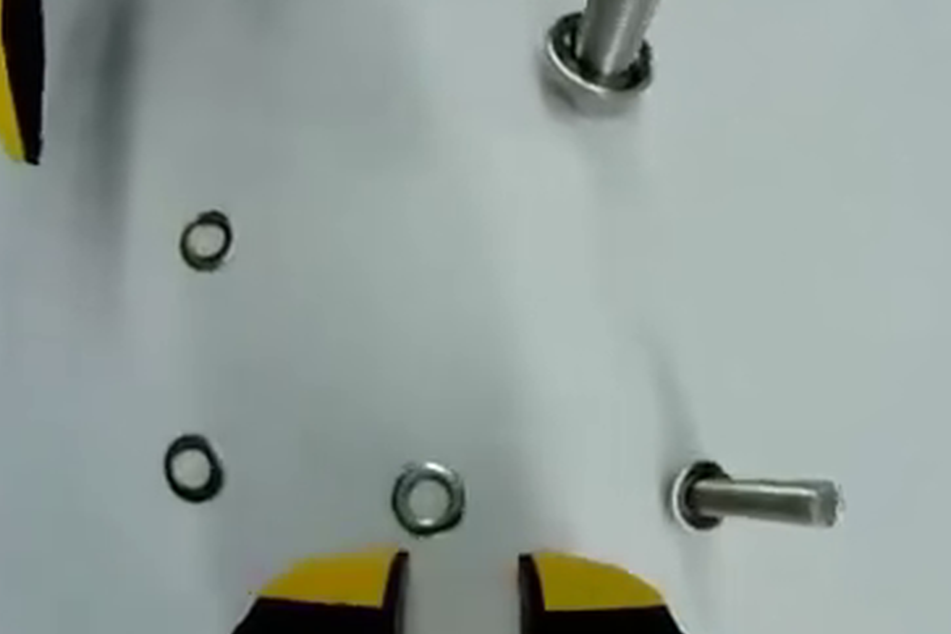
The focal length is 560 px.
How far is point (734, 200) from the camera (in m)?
0.161
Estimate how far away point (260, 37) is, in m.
0.179
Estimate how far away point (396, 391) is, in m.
0.145
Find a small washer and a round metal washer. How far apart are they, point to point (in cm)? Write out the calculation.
Small washer: pixel (195, 472), depth ≈ 13.9 cm
Round metal washer: pixel (423, 472), depth ≈ 13.9 cm
Difference across the image ≈ 6.3 cm
Depth difference = 13.9 - 13.9 = 0.0 cm
Straight-line distance = sqrt(difference across the image^2 + depth difference^2) = sqrt(6.3^2 + 0.0^2) = 6.3 cm
